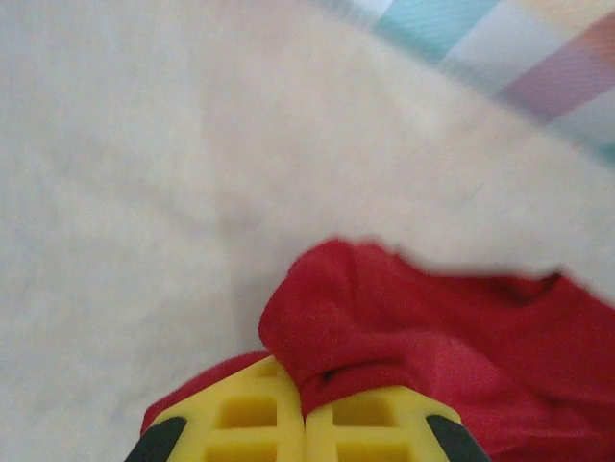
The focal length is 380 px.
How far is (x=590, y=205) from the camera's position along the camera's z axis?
17.82 inches

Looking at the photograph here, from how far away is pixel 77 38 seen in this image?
298mm

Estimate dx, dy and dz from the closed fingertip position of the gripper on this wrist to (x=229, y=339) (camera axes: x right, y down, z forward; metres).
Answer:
(-0.056, 0.046, 0.195)

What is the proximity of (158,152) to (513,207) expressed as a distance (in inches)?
14.41

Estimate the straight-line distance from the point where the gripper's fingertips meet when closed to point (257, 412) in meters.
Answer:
0.023

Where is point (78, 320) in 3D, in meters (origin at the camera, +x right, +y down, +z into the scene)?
(-0.154, 0.060, 0.258)

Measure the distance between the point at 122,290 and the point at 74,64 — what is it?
0.596 ft

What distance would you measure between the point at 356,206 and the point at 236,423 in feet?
0.948

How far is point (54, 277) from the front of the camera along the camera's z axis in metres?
0.259

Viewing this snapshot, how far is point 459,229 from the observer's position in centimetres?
38.1

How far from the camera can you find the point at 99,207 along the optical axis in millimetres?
277

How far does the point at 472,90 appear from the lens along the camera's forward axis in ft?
1.408

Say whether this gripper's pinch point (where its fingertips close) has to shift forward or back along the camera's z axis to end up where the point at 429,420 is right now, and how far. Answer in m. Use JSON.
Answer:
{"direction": "back", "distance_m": 0.031}

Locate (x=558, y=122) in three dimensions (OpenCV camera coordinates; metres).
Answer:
(0.329, -0.140, 0.478)

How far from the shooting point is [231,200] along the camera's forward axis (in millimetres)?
311

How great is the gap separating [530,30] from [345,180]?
250mm

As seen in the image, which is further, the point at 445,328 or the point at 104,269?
the point at 445,328

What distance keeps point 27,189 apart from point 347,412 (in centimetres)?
28.8

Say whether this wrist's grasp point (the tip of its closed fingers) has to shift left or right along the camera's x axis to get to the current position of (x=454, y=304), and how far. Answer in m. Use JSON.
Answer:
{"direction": "right", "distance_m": 0.131}

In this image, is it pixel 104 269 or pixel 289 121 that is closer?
pixel 104 269

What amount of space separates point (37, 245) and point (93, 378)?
0.099 meters

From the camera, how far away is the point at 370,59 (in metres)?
0.390

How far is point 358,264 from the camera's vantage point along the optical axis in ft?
1.051

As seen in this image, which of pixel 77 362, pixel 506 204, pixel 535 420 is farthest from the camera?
pixel 506 204

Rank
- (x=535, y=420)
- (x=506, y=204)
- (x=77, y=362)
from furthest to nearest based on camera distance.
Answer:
(x=506, y=204), (x=535, y=420), (x=77, y=362)

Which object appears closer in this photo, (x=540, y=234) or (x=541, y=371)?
(x=541, y=371)

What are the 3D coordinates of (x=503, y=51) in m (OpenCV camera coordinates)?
(0.220, -0.198, 0.409)
